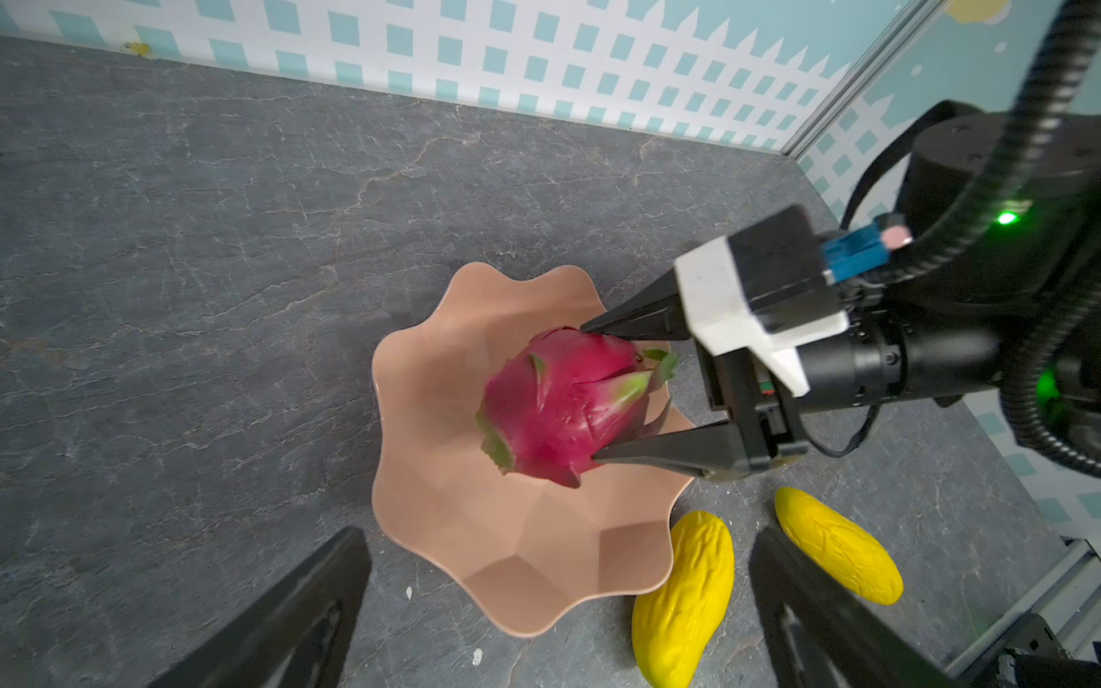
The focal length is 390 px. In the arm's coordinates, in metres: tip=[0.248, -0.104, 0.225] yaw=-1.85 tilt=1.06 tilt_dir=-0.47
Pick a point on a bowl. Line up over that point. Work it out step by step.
Bowl: pixel (523, 559)
Spot straight below the gripper: (463, 578)
Gap right in the image: about 0.042 m
Gap up in the image: about 0.010 m
Image right, in the arm's axes = (cos(yaw), sin(yaw)) = (cos(-1.85), sin(-1.85)) = (-0.276, -0.961)
Image up, in the arm's axes = (-sin(yaw), cos(yaw)) = (0.961, -0.276)
Move = gap right * image right + gap up * image up = 0.042 * (-0.276, -0.961) + 0.010 * (0.961, -0.276) = (-0.002, -0.043) m
Target = tip + move = (0.248, -0.104) + (-0.002, -0.043) = (0.246, -0.147) m
Length of the move = sqrt((-0.002)^2 + (-0.043)^2) = 0.043 m
Lined up before the move (within 0.02 m)? 0.043 >= 0.02, so no
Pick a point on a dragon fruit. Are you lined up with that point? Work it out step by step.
Dragon fruit: pixel (559, 405)
Spot straight below the gripper: (463, 578)
Gap right in the image: about 0.031 m
Gap up in the image: about 0.072 m
Image right, in the arm's axes = (cos(yaw), sin(yaw)) = (cos(-1.85), sin(-1.85)) = (-0.276, -0.961)
Image up, in the arm's axes = (-sin(yaw), cos(yaw)) = (0.961, -0.276)
Move = gap right * image right + gap up * image up = 0.031 * (-0.276, -0.961) + 0.072 * (0.961, -0.276) = (0.061, -0.050) m
Target = tip + move = (0.248, -0.104) + (0.061, -0.050) = (0.309, -0.154) m
Length of the move = sqrt(0.061^2 + (-0.050)^2) = 0.079 m
Lined up (within 0.02 m)? 0.079 >= 0.02, so no
